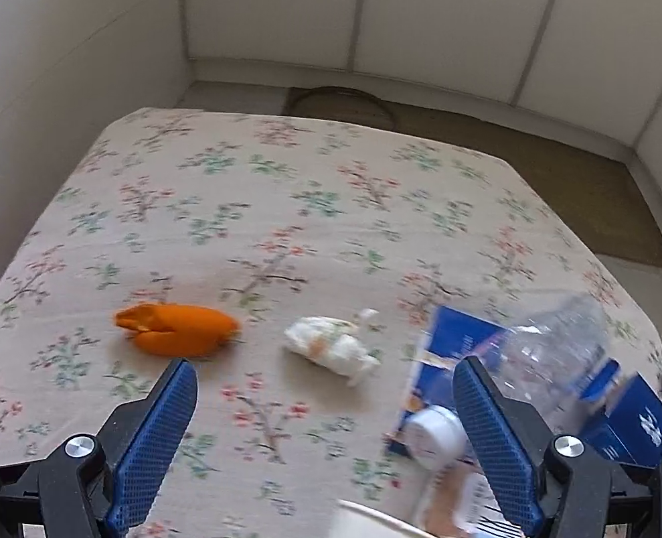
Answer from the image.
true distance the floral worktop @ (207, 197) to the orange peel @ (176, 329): 12.9cm
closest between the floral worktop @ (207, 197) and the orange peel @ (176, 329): the orange peel
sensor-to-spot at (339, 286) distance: 29.3cm
